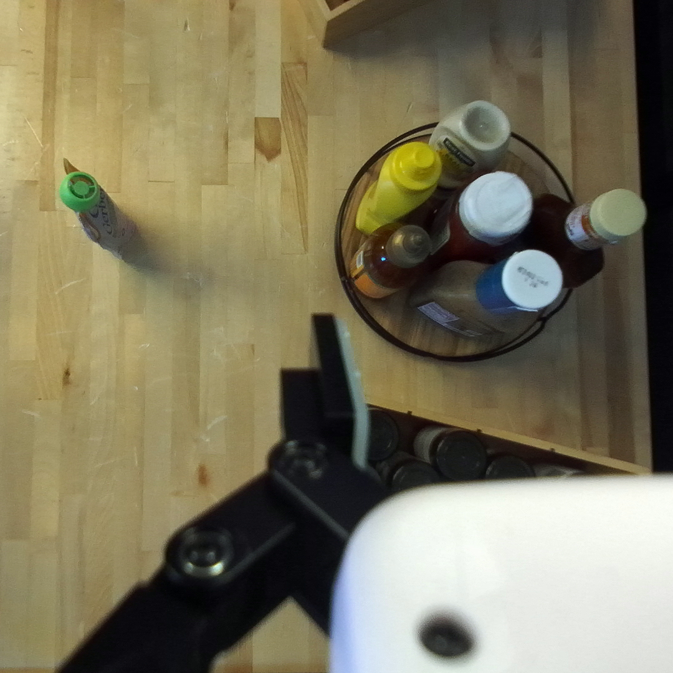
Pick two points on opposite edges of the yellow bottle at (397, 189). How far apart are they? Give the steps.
Real size ≈ 4.2 cm
Opposite edges: (378, 178), (420, 203)
Size in pixels = √((420 − 378)² + (203 − 178)²) = 49 px
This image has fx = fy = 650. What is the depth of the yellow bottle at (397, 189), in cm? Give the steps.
Depth = focal length × real size / size in pixels = 650 × 4.2 / 49 = 55.7 cm
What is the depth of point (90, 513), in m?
0.67
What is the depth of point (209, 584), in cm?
10.0
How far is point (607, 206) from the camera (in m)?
0.46
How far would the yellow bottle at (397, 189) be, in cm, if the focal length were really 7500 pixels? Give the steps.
Depth = focal length × real size / size in pixels = 7500 × 4.2 / 49 = 642.9 cm
